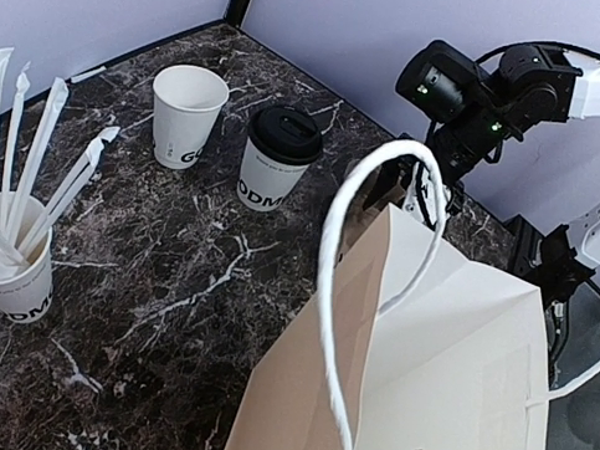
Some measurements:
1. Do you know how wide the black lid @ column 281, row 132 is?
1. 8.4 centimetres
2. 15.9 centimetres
1
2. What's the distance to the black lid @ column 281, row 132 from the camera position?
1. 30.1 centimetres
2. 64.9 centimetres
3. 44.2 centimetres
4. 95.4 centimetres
3
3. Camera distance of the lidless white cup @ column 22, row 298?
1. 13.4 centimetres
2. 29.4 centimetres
2
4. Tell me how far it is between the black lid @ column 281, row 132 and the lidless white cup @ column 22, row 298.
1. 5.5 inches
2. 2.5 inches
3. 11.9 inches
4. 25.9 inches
3
